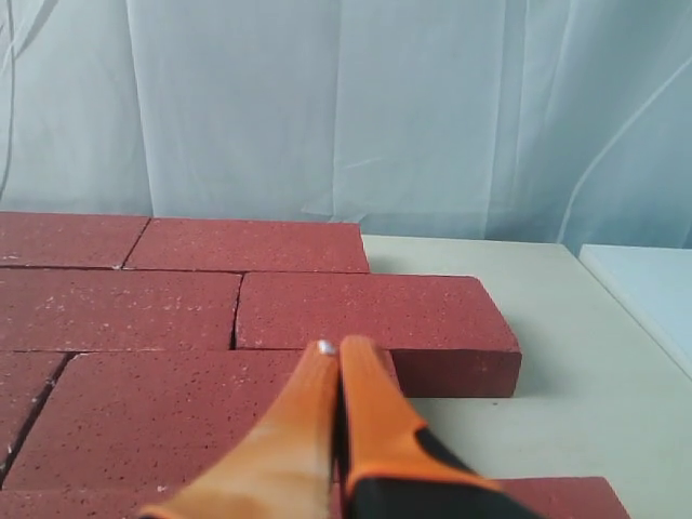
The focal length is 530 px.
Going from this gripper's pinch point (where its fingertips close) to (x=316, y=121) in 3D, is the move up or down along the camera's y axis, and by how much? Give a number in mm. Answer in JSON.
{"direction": "up", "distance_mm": 182}

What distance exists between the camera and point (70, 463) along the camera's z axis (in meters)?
0.310

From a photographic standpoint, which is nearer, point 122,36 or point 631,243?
point 122,36

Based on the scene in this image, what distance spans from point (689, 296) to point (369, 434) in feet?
2.182

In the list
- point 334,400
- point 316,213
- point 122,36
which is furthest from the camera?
point 316,213

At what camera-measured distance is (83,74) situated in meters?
0.663

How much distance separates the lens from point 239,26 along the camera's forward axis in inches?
25.44

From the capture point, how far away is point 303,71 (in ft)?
2.205

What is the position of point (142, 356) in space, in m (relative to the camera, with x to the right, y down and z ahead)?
(-0.149, 0.089, 0.395)

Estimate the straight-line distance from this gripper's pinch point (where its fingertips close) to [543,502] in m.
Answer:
0.254

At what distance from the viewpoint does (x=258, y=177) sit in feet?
2.395

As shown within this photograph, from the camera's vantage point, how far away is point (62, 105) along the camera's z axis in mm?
678

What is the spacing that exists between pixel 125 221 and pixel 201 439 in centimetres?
32.8

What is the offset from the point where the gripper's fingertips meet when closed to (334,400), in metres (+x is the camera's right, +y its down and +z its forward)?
(-0.001, -0.004, -0.029)

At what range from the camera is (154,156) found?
0.711m

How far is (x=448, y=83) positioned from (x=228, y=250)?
1.173 ft

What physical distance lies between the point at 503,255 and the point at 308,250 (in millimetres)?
281

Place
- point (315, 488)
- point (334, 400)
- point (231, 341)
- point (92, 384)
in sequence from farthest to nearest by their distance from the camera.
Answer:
point (231, 341)
point (92, 384)
point (334, 400)
point (315, 488)

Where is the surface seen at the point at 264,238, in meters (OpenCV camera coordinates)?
(-0.087, 0.003, 0.578)

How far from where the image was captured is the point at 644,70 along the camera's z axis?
2.282 feet

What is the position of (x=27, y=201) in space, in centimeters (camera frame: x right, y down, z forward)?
(-43.0, -4.7, 73.0)

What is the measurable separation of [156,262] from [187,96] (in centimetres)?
26.1

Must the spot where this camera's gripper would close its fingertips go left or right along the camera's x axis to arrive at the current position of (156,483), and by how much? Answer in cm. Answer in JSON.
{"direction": "left", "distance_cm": 10.5}

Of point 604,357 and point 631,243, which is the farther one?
point 631,243

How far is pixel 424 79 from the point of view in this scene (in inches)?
26.93

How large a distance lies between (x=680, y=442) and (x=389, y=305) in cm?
25.6
